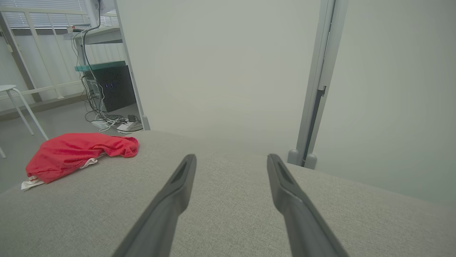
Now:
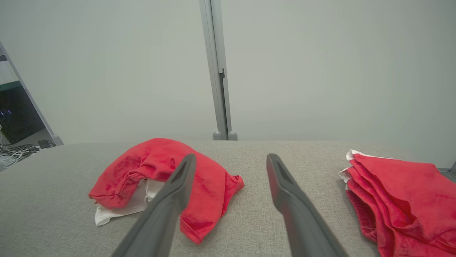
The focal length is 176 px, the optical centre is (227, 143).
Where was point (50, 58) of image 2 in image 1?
[157, 49]
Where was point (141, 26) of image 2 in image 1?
[247, 31]
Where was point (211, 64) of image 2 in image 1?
[312, 79]
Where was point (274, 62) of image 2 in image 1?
[396, 90]
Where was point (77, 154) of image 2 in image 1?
[170, 146]
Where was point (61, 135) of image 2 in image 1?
[149, 117]
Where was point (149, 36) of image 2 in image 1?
[252, 41]
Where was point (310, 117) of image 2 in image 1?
[423, 164]
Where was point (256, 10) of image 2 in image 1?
[390, 27]
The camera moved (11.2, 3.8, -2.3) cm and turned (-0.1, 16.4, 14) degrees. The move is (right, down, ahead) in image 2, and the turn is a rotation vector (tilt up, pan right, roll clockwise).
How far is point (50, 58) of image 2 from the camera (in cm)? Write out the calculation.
In image 1: (157, 49)
Lens distortion: too large to triangulate
Depth by eye ~ 75.2 cm
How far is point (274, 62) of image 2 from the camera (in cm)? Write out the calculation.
In image 1: (396, 90)
Lens distortion: too large to triangulate
Depth by eye ~ 61.8 cm
